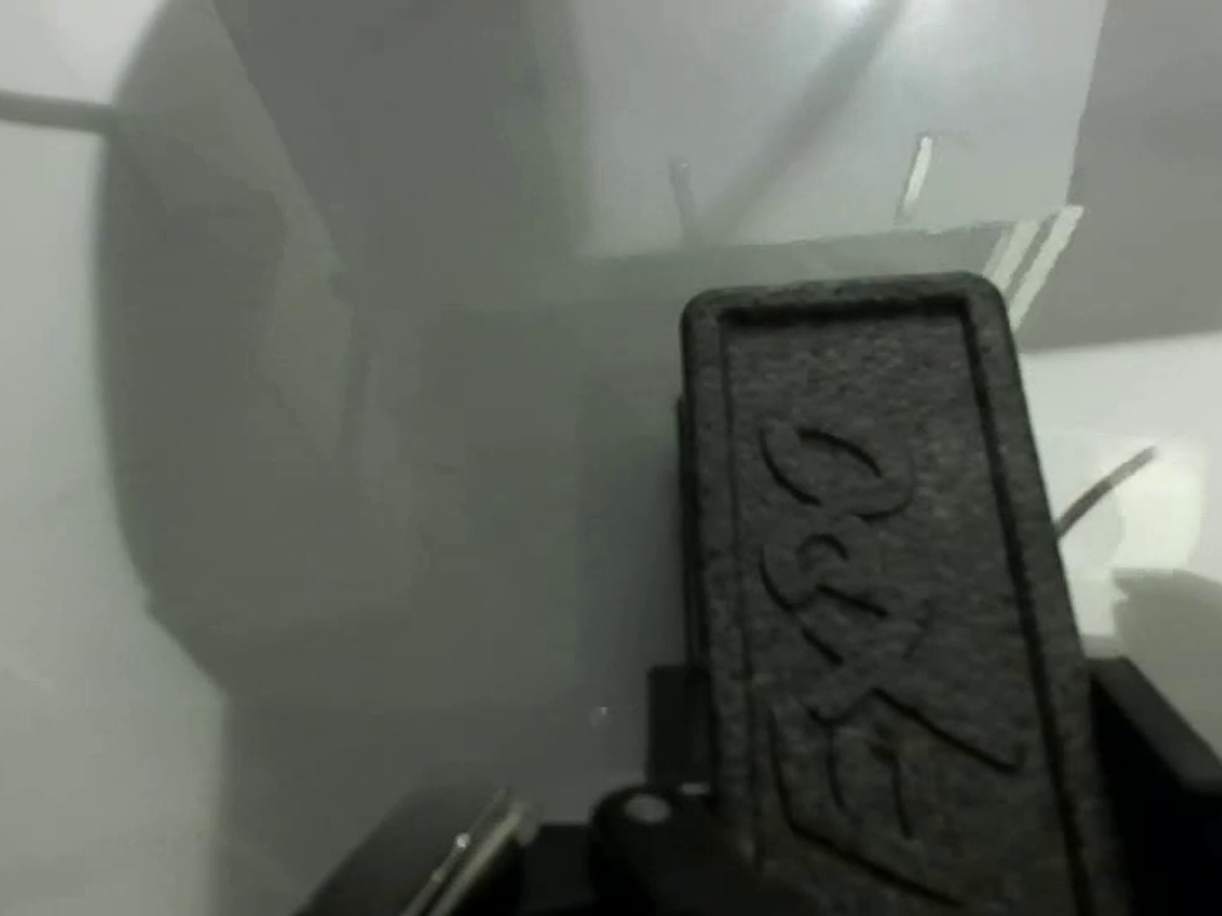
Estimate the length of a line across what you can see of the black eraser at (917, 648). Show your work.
Physical size ≈ 4.8 cm
Edge pixels: (703, 692), (1071, 617)
Apparent size = sqrt((1071 - 703)^2 + (692 - 617)^2) = 376 px
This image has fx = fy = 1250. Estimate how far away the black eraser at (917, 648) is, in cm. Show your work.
Distance from the camera = focal length * physical size / apparent size = 1250 * 4.8 / 376 = 16.0 cm
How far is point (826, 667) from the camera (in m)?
0.16
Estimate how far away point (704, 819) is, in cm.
12.2
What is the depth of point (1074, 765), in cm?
14.8
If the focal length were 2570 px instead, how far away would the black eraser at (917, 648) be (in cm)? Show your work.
Distance from the camera = focal length * physical size / apparent size = 2570 * 4.8 / 376 = 32.8 cm
